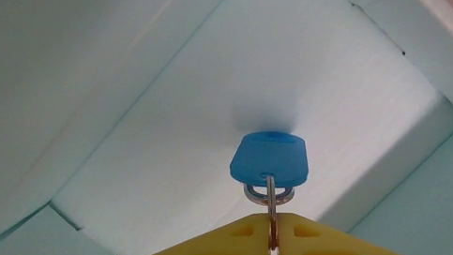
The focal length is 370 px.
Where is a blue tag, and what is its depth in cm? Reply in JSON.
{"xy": [267, 153], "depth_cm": 11.6}
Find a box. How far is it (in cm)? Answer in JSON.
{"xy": [161, 17], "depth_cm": 10.1}
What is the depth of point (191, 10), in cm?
11.6
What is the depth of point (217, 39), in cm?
13.7
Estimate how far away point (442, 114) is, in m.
0.14
